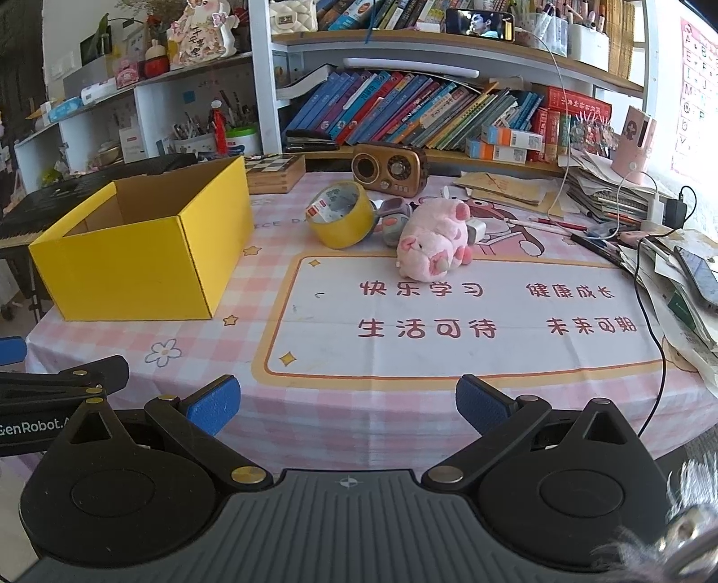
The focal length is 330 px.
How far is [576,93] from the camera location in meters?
0.587

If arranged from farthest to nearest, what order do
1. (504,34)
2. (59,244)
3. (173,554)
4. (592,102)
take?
(592,102) → (504,34) → (59,244) → (173,554)

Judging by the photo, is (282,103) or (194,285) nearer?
(194,285)

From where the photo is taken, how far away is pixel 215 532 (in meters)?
0.040

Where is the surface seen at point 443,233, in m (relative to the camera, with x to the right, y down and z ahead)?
(0.105, -0.069, 0.344)

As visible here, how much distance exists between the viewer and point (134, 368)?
0.273m

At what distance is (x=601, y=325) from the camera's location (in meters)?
0.294

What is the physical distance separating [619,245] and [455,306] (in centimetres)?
38.8

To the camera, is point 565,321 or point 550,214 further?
point 550,214

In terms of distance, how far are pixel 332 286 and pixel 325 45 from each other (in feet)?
2.001

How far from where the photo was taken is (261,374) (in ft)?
0.892

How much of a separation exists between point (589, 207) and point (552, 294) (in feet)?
1.193

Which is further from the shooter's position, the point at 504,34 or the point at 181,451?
the point at 504,34

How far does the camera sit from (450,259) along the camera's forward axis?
0.350 metres

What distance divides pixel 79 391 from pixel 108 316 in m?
0.284

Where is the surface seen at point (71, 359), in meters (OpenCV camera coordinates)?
(-0.313, 0.070, 0.284)

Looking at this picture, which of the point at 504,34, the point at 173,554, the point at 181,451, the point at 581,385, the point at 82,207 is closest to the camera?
the point at 173,554

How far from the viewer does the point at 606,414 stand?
0.066 metres

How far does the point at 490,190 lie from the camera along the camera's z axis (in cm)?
58.9

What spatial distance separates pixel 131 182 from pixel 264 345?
368mm

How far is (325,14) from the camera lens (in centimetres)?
55.1

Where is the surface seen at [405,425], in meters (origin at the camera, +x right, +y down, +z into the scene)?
(0.047, 0.099, 0.246)
